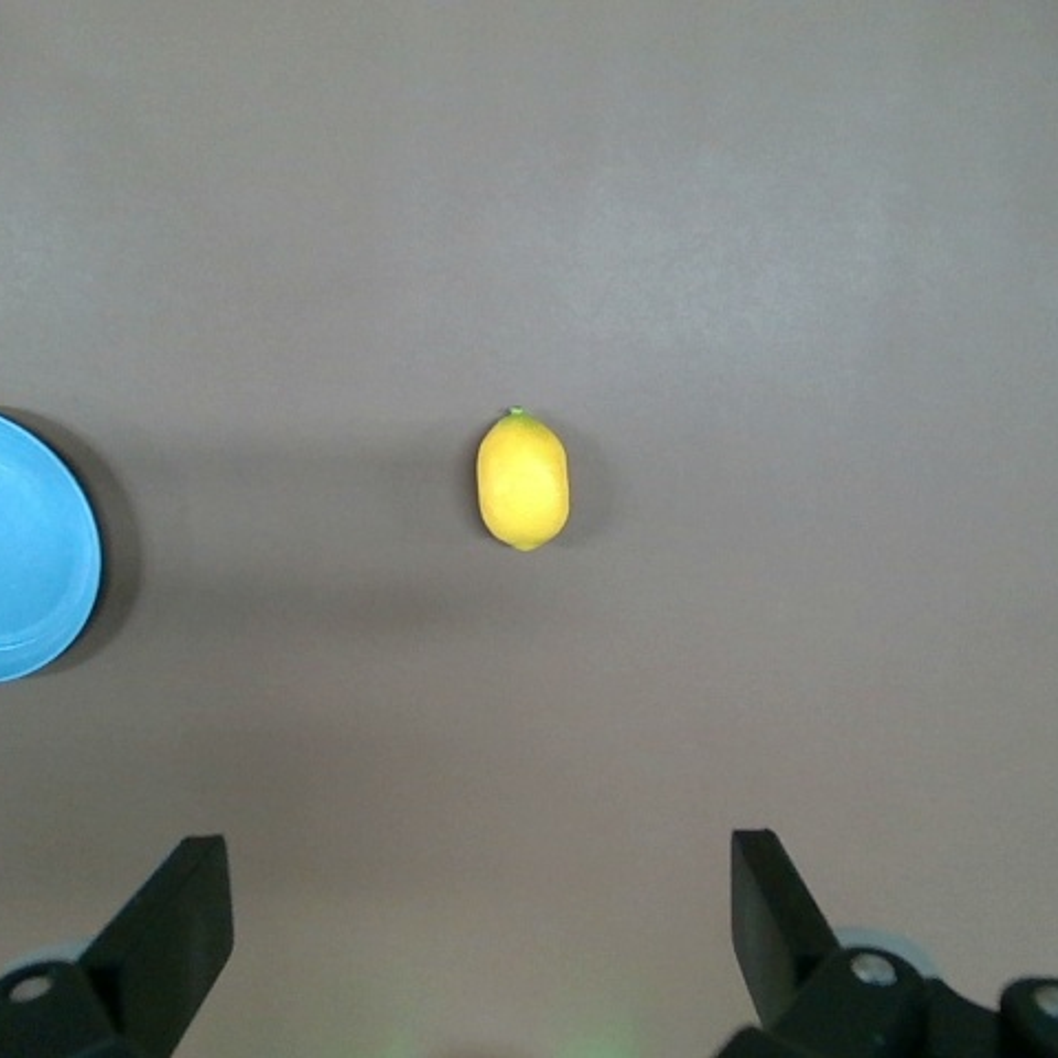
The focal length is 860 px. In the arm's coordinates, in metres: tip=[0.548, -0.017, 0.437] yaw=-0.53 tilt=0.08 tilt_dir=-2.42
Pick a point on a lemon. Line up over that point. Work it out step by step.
Lemon: pixel (521, 463)
Spot straight below the gripper: (531, 511)
Gap right in the picture: about -0.006 m
Gap up in the picture: about 0.029 m
Picture right, in the arm's axes = (cos(yaw), sin(yaw)) = (cos(-0.53), sin(-0.53)) = (0.863, -0.506)
Picture up, in the arm's axes = (-sin(yaw), cos(yaw)) = (0.506, 0.863)
Move = gap right * picture right + gap up * picture up = -0.006 * (0.863, -0.506) + 0.029 * (0.506, 0.863) = (0.009, 0.028) m
Target = tip + move = (0.548, -0.017) + (0.009, 0.028) = (0.557, 0.011) m
Length of the move = sqrt(0.009^2 + 0.028^2) = 0.029 m
Already lined up (within 0.02 m)? 0.029 >= 0.02, so no
